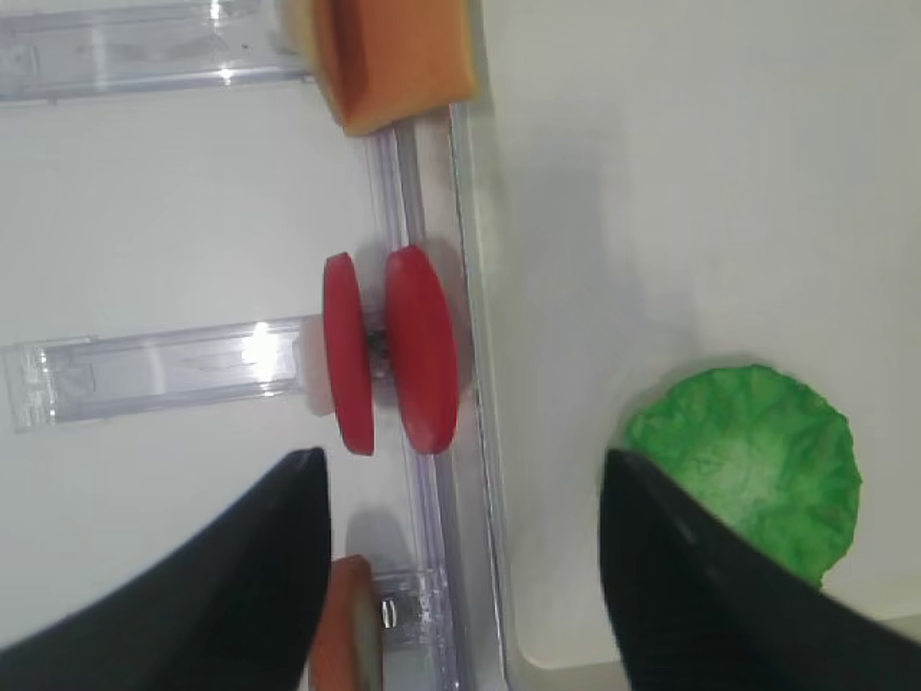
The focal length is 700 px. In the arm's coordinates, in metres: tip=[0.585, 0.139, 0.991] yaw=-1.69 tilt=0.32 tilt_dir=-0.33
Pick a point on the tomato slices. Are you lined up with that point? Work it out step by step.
Tomato slices: pixel (396, 353)
Where the gripper would land: (437, 373)
Gap right in the image: about -0.015 m
Gap up in the image: about 0.002 m
Image right, in the arm's axes = (cos(yaw), sin(yaw)) = (cos(-1.69), sin(-1.69)) = (-0.119, -0.993)
Image up, in the arm's axes = (-sin(yaw), cos(yaw)) = (0.993, -0.119)
Move = gap right * image right + gap up * image up = -0.015 * (-0.119, -0.993) + 0.002 * (0.993, -0.119) = (0.004, 0.015) m
Target = tip + move = (0.585, 0.139) + (0.004, 0.015) = (0.589, 0.154) m
Length of the move = sqrt(0.004^2 + 0.015^2) = 0.016 m
Lined up (within 0.02 m)? 0.016 < 0.02, so yes
